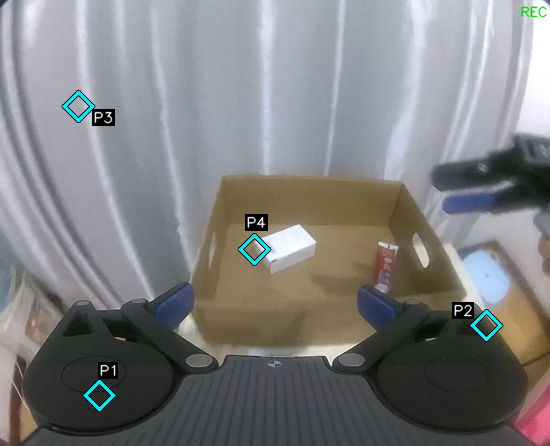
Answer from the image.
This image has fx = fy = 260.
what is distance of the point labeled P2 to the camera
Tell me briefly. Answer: Somewhere near 6.5 cm.
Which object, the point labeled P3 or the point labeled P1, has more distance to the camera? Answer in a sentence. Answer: The point labeled P3 is further away.
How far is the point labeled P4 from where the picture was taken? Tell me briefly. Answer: 44.5 cm or so.
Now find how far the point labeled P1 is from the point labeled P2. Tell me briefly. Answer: Somewhere around 11.9 cm.
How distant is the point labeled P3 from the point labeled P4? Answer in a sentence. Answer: I get 46.5 cm.
